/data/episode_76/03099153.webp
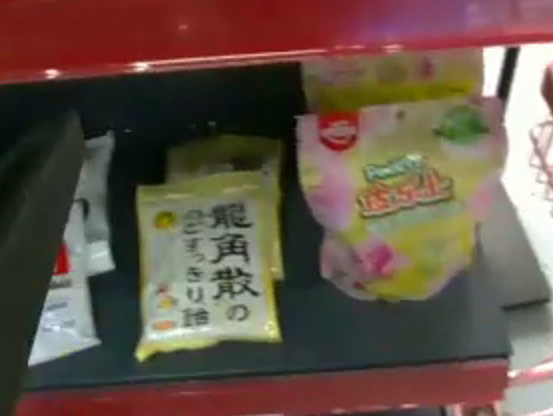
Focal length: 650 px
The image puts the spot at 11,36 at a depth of 0.282 m.
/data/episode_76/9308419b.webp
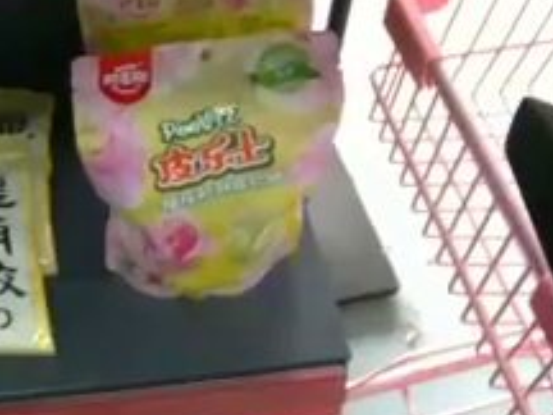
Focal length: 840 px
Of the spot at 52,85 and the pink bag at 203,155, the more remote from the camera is the spot at 52,85.
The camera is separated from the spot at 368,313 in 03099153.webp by 0.630 m.
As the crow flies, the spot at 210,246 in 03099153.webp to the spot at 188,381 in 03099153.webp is 0.126 m.
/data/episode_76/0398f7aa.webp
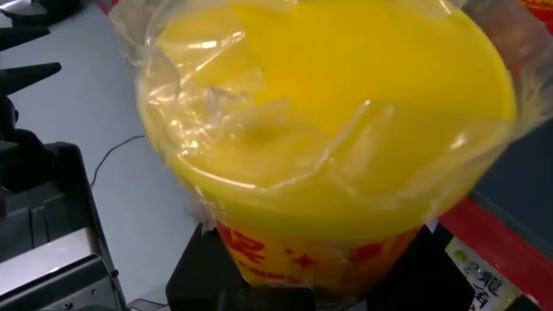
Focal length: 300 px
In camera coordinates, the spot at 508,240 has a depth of 0.273 m.
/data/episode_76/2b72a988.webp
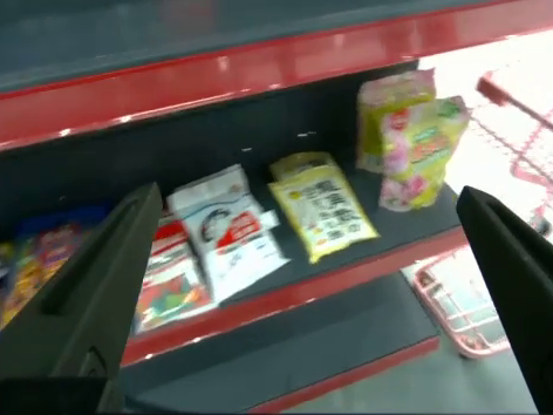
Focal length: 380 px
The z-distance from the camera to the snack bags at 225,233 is 0.659 m.
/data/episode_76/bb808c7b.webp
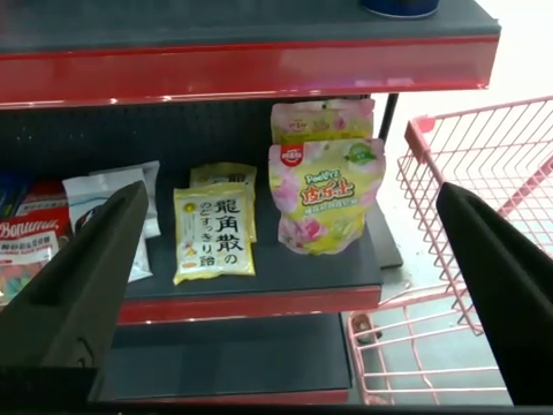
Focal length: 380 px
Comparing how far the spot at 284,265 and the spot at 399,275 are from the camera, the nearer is the spot at 284,265.
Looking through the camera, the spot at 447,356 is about 1.046 m away.
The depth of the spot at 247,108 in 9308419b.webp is 0.536 m.
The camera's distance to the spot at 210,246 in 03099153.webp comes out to 0.652 m.
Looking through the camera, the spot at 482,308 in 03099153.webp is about 0.626 m away.
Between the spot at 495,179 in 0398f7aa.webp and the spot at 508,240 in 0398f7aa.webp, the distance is 0.059 m.
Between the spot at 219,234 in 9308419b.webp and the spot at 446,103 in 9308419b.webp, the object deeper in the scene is the spot at 219,234 in 9308419b.webp.
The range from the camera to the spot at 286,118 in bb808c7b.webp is 0.611 m.
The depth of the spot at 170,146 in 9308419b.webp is 0.534 m.
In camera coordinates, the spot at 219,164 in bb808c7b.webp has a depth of 0.766 m.
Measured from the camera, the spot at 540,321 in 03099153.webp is 1.146 m away.
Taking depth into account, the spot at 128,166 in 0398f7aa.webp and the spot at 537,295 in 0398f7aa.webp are 1.549 m apart.
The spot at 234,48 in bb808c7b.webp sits 0.286 m from the camera.
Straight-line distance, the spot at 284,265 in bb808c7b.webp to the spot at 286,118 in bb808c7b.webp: 0.241 m.
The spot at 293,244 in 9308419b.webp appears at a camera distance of 0.660 m.
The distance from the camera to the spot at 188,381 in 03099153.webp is 0.603 m.
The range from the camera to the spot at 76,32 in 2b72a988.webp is 0.363 m.
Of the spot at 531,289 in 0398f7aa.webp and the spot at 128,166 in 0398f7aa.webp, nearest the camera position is the spot at 531,289 in 0398f7aa.webp.
